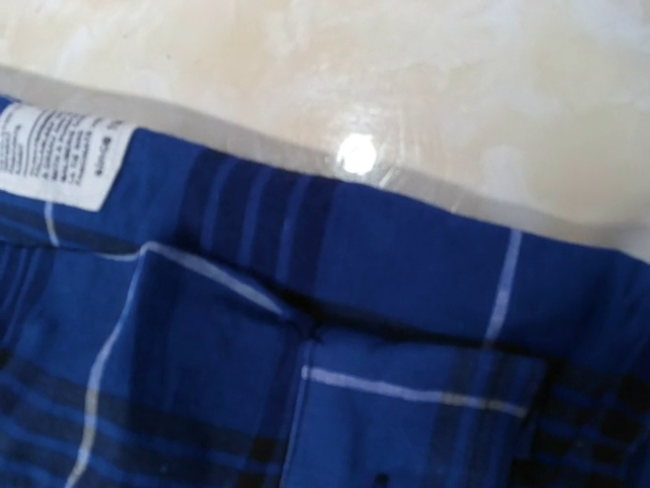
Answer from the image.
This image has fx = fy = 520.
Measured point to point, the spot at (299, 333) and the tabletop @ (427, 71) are 8 centimeters apart.
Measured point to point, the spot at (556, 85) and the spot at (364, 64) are 5 centimeters apart.
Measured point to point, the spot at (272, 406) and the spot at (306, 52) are 10 centimeters apart.
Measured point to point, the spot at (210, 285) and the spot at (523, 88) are 10 centimeters apart.
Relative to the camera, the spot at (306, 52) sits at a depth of 15 centimeters.
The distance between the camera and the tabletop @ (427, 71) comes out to 14 centimeters.
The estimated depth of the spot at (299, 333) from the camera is 12 centimeters.
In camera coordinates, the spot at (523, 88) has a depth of 13 centimeters.
